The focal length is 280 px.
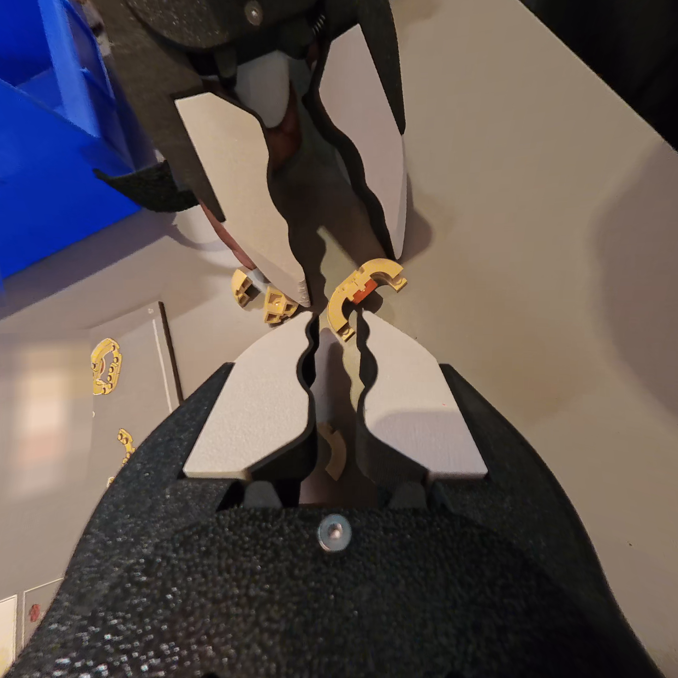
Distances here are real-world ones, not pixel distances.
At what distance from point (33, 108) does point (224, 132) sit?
0.096 metres

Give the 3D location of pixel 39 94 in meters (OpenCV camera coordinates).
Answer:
(-0.252, -0.206, 0.239)

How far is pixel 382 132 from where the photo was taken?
12.3 centimetres

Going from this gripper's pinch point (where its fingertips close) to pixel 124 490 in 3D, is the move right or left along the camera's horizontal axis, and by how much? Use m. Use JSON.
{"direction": "left", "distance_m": 0.043}

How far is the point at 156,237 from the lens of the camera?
191 millimetres

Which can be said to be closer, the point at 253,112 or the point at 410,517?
the point at 410,517

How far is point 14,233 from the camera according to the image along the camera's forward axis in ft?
0.565

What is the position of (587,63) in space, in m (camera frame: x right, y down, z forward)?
(0.157, -0.174, 0.179)

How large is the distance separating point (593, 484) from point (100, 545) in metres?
0.172

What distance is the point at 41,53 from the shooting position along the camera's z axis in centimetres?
23.6

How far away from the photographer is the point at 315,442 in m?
0.079

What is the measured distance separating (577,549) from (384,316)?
0.387ft

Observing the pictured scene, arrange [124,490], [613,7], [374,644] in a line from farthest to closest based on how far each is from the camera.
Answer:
[613,7]
[124,490]
[374,644]

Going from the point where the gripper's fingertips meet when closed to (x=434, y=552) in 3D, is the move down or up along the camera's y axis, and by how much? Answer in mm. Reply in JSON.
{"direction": "down", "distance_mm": 46}

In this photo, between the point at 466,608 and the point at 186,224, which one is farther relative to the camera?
the point at 186,224

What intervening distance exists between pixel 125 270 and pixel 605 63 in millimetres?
326

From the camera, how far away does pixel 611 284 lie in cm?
14.2

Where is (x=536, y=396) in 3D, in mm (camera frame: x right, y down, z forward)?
(94, 28, 135)

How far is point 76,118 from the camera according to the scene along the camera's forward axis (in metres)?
0.152

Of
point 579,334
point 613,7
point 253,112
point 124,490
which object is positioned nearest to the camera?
point 124,490

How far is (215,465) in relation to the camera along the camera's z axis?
0.063 m

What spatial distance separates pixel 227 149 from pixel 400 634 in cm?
14.2

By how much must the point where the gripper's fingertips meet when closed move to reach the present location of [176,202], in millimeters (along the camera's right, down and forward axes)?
(-85, -61, 7)

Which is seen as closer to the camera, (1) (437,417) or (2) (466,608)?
(2) (466,608)

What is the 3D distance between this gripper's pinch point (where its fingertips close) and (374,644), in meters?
0.117

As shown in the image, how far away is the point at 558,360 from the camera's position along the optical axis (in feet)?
0.452

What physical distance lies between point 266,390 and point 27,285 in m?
0.231
